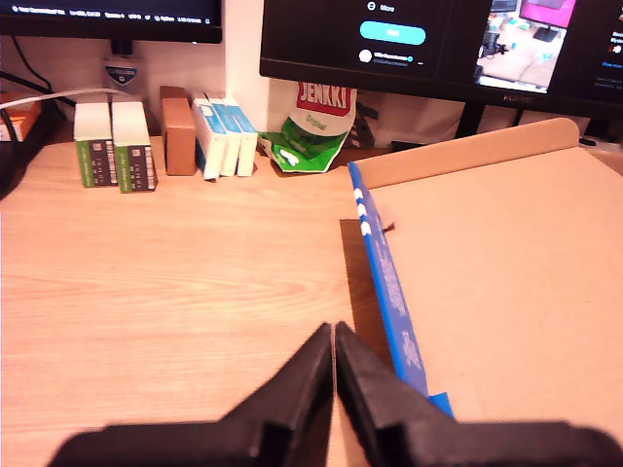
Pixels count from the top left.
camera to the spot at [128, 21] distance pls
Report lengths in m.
0.429 meters
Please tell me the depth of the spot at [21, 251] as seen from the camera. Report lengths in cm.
33.7 centimeters
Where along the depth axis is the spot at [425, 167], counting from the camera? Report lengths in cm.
38.1 centimeters
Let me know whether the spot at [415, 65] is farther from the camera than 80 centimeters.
no
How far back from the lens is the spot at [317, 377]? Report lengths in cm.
9.7 centimeters
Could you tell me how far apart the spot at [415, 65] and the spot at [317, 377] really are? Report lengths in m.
0.425 meters
